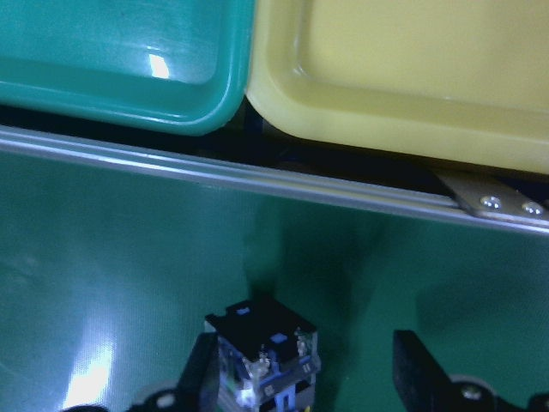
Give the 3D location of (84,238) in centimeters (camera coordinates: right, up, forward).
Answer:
(-8.5, -1.4, 17.7)

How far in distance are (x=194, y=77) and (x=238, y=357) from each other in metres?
0.13

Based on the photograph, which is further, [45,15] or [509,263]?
[45,15]

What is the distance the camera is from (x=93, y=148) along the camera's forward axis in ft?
0.53

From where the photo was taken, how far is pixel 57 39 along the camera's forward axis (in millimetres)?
203

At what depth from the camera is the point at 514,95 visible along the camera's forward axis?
7.30 inches

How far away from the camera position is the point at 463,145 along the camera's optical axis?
0.17m

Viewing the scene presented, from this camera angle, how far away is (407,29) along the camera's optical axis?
18.2 cm

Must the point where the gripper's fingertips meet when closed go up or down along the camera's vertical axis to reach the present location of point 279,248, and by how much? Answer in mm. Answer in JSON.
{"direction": "up", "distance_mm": 40}

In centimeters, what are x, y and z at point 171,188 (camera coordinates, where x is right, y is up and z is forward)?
(-4.2, 0.7, 16.2)

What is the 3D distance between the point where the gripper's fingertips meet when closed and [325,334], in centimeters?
2.3

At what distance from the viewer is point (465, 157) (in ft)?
0.56

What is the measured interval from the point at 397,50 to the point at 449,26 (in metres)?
0.02

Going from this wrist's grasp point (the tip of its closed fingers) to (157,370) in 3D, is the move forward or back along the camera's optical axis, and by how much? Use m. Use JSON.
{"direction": "forward", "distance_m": 0.038}

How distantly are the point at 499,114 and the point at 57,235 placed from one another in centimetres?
20.7

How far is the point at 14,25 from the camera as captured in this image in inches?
8.04

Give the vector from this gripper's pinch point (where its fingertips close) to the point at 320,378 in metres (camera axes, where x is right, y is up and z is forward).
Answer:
(0.009, -0.024, 0.029)

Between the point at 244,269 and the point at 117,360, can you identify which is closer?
the point at 244,269

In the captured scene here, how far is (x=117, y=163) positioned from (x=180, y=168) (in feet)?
0.08

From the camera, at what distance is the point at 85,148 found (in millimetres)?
160

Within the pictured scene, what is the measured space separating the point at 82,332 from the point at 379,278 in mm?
145

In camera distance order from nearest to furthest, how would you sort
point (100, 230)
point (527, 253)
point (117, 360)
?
1. point (527, 253)
2. point (100, 230)
3. point (117, 360)

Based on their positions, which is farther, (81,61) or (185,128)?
(81,61)

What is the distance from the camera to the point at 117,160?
0.502 ft

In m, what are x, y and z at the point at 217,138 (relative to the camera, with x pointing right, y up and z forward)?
(-0.030, 0.034, 0.203)

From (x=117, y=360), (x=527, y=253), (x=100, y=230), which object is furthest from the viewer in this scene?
(x=117, y=360)

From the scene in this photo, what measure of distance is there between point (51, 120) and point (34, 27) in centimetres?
5.1
